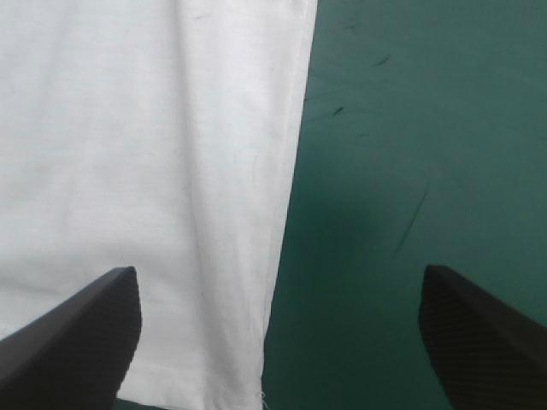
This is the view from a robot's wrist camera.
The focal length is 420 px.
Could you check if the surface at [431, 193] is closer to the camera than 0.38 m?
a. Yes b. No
a.

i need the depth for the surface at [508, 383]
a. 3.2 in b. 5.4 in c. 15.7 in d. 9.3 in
a.

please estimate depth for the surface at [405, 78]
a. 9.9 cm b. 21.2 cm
b.

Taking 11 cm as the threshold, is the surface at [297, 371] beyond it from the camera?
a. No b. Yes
b.

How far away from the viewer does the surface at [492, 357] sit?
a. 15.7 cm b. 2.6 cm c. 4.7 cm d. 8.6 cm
d.

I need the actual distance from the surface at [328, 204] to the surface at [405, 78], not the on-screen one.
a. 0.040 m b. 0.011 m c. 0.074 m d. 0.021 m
c.

